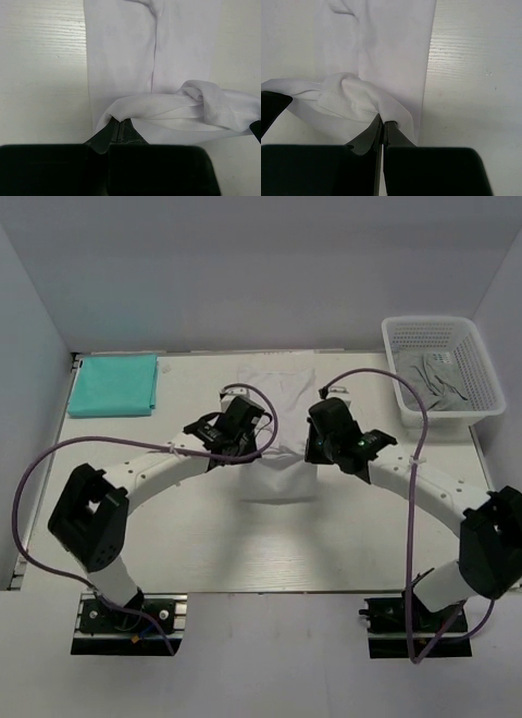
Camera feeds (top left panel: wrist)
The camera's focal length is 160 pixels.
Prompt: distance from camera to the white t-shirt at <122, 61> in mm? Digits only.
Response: 229

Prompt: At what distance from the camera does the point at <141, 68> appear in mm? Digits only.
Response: 237

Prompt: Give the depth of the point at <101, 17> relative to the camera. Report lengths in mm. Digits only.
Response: 211

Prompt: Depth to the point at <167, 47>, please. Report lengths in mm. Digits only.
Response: 239

